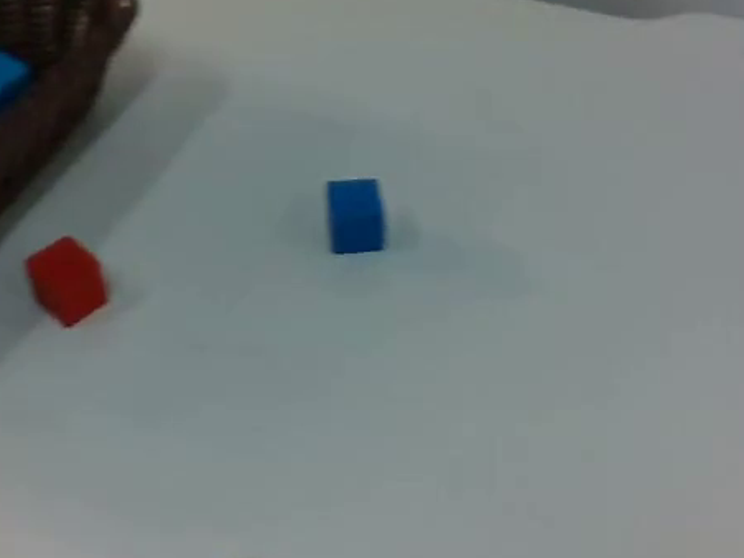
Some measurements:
the small blue block at <354, 216> measured width (centimeters):
3.1
depth of the red block at <65, 282> (centimeters):
50.0
lens-to-basket distance (centimeters):
60.5
